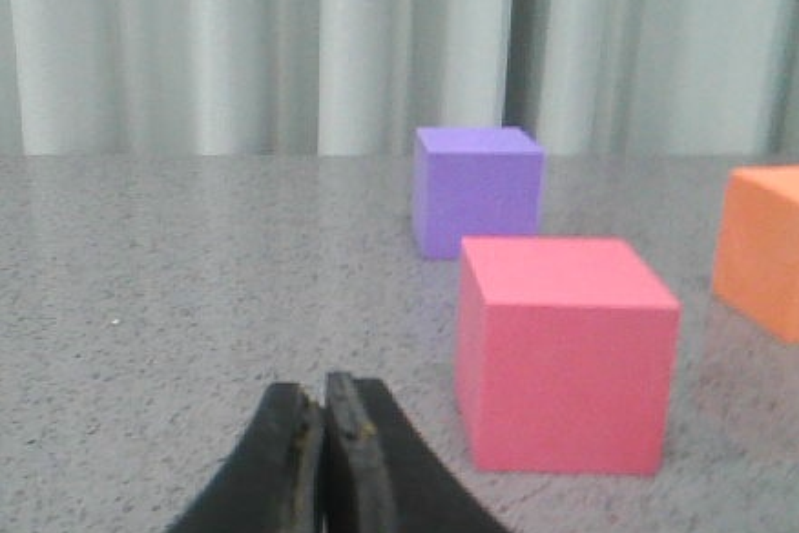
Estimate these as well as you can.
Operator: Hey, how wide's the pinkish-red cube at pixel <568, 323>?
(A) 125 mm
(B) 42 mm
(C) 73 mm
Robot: (C)
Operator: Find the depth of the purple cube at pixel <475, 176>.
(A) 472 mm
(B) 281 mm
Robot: (A)
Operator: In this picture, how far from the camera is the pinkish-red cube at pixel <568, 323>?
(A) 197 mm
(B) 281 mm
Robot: (B)
